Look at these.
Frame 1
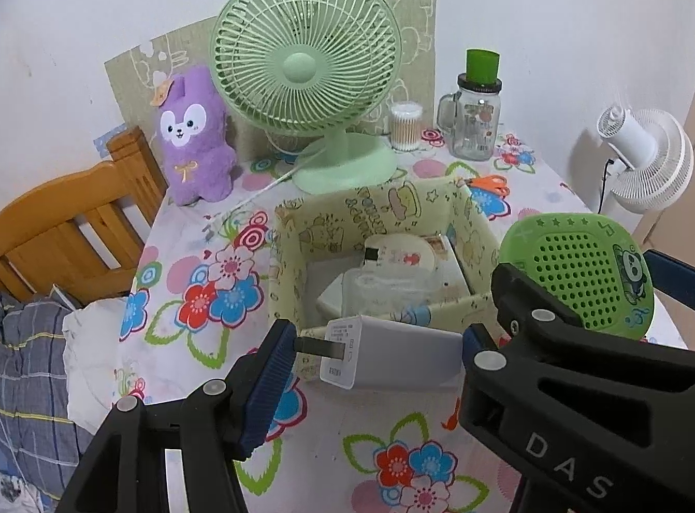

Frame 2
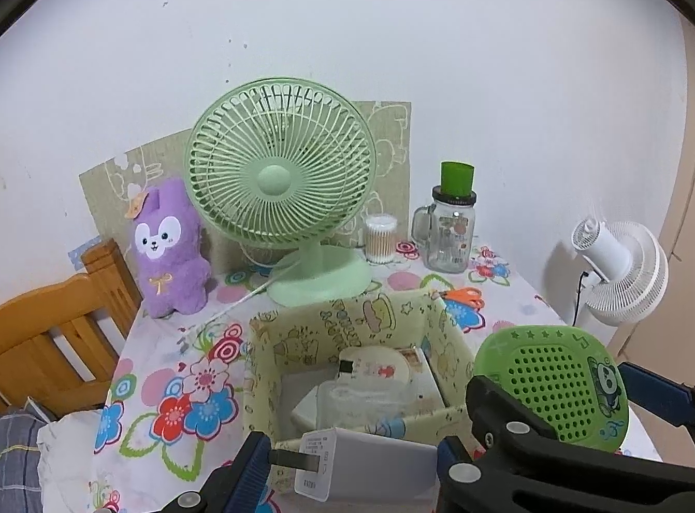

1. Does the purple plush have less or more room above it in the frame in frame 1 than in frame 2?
less
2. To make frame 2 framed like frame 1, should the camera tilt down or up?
down
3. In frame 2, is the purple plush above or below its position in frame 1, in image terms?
below
